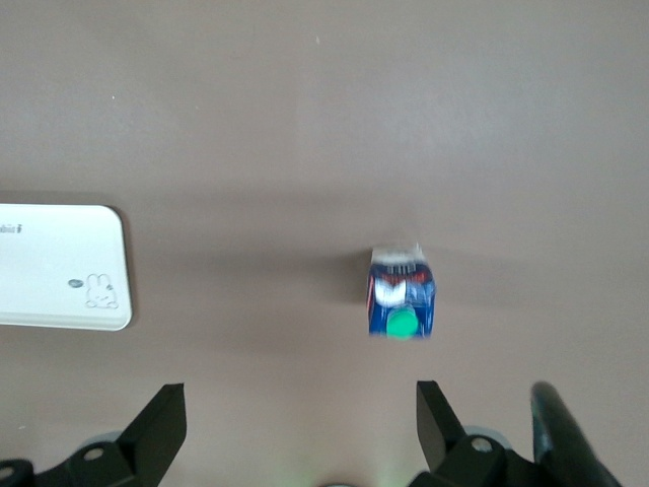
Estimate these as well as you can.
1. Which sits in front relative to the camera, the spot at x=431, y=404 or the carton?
The spot at x=431, y=404
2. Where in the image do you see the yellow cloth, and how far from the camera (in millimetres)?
I can't find the yellow cloth in this picture.
